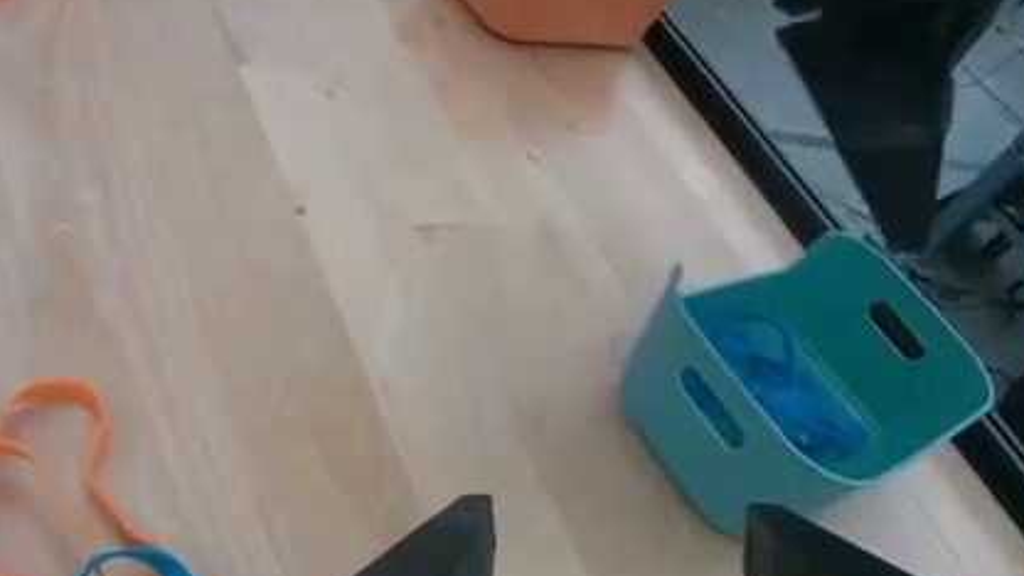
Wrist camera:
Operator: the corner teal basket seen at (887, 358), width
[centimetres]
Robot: 10.2
